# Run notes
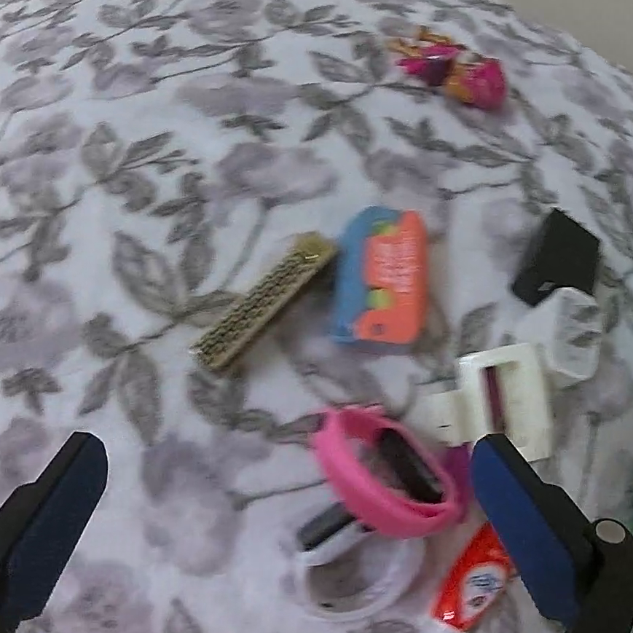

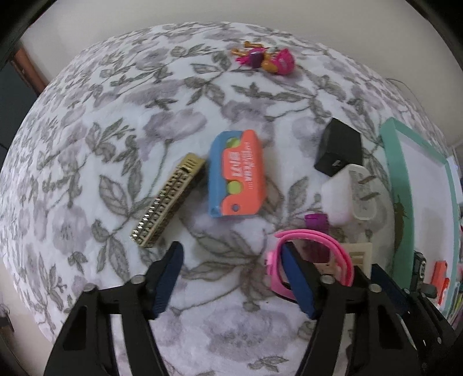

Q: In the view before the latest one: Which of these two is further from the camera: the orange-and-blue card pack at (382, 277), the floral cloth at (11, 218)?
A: The floral cloth
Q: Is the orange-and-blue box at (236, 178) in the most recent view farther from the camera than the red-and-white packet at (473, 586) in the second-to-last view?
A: No
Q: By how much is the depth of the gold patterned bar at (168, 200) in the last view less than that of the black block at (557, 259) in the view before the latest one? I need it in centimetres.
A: 7.6cm
